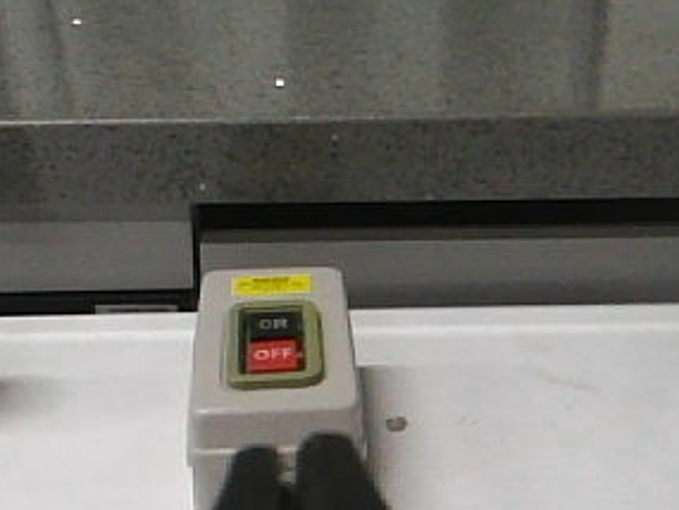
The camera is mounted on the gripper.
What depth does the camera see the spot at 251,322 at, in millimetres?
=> Approximately 432 mm
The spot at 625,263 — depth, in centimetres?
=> Approximately 56.0 cm
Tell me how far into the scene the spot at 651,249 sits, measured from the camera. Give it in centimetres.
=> Approximately 55.7 cm
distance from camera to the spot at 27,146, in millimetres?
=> Approximately 501 mm
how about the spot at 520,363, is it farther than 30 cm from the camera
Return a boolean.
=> True
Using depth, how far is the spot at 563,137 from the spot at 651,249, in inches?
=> Approximately 3.2 in
